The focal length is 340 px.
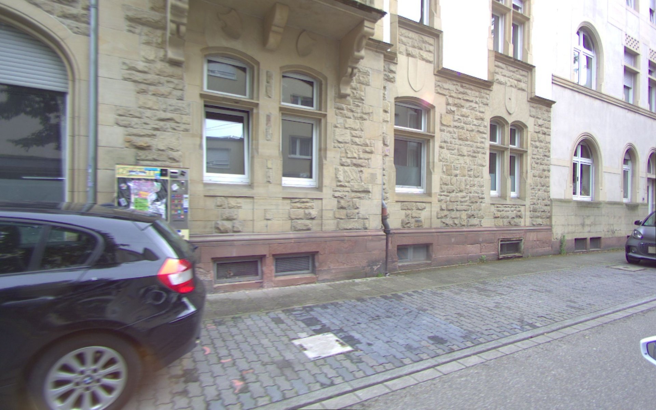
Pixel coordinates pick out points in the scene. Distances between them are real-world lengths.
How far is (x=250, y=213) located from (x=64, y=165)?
262cm

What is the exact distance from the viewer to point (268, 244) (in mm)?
5676

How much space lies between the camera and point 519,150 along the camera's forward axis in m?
9.87

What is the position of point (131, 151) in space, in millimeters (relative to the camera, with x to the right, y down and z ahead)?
(-2810, -760, 4743)

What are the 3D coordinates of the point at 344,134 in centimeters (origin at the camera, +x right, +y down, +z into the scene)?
(27, -136, 647)

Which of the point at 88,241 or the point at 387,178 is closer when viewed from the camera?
the point at 88,241

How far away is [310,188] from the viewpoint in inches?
251

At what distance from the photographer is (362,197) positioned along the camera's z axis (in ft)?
22.1

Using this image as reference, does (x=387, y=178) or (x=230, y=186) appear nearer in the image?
(x=230, y=186)

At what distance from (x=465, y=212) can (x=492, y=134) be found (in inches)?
103

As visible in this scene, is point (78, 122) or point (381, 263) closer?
point (78, 122)

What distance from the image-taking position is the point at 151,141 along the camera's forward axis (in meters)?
4.86

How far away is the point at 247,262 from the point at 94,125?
9.51 feet

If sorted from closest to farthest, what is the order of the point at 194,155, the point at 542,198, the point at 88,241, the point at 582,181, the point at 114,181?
the point at 88,241, the point at 114,181, the point at 194,155, the point at 542,198, the point at 582,181

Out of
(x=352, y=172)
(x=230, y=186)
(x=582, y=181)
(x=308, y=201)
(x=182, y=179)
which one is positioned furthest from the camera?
(x=582, y=181)

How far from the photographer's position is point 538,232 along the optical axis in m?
10.1

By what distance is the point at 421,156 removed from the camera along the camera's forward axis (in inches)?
321

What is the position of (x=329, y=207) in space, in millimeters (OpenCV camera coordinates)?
(-13, -2, 6364)

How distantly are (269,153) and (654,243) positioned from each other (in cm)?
1012

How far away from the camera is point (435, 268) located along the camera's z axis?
7593mm

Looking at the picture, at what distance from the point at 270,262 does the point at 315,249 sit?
2.78 feet

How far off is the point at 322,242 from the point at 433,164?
139 inches

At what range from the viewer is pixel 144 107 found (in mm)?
4807
